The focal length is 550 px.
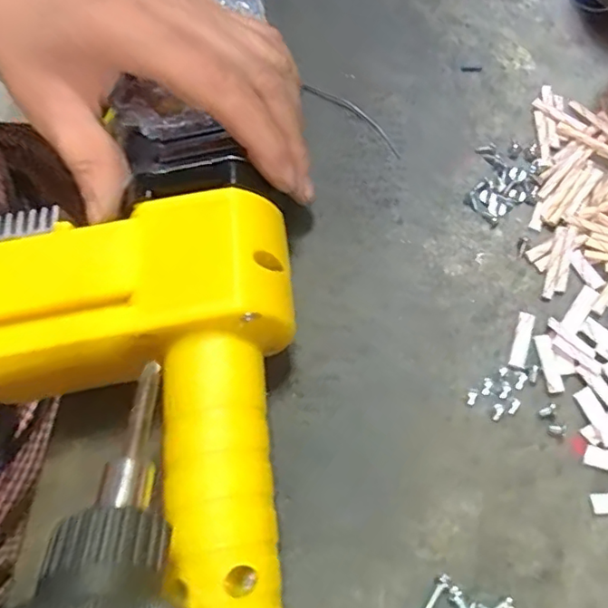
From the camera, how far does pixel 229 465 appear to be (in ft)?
0.588

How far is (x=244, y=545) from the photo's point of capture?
171 mm

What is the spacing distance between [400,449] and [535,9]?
0.236 metres

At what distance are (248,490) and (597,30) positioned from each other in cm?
27.1

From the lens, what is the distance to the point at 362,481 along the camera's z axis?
0.209 meters

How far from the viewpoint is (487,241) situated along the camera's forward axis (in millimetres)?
233

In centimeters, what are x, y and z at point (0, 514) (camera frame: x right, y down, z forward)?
(-15.1, 10.5, 32.7)

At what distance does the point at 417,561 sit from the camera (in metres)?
0.200

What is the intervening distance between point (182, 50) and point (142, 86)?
2.19 inches

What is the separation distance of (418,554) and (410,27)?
0.808ft

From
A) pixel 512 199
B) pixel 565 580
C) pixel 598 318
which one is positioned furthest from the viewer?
pixel 512 199

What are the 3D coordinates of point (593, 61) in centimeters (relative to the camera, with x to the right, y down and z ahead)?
(14.7, -12.4, 25.0)

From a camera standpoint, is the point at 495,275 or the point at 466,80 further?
the point at 466,80

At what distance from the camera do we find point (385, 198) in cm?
24.4

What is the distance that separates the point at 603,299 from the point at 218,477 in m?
0.163

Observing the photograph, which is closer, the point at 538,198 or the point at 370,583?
the point at 370,583

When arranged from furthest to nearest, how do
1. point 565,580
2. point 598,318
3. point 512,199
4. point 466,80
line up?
point 466,80 → point 512,199 → point 598,318 → point 565,580

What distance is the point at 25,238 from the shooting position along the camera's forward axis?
0.211 meters

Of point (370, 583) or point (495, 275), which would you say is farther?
point (495, 275)

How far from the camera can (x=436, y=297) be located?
0.746 ft

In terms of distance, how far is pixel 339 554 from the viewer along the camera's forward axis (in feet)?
0.668

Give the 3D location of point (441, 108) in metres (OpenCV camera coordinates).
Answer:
(0.068, -0.096, 0.255)

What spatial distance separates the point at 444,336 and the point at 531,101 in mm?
127
